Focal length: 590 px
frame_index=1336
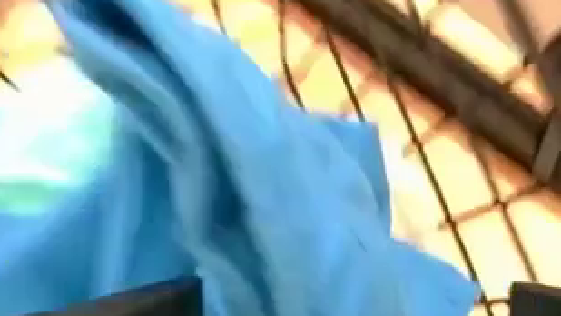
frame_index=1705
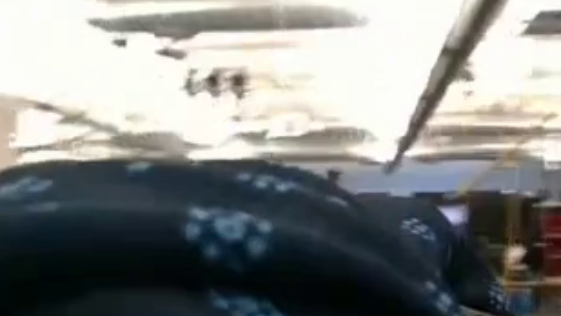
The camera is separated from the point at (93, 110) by 524.1cm.
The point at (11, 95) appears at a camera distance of 470.4cm.
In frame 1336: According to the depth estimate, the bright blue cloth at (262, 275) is 11.9cm from the camera.
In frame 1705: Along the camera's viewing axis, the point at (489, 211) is 545.9cm out.
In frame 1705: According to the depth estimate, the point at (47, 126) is 490.8cm from the camera.
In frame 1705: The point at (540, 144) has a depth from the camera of 538.8cm.
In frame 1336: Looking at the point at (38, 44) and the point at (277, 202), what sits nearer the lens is the point at (277, 202).
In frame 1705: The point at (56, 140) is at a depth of 496.7cm.
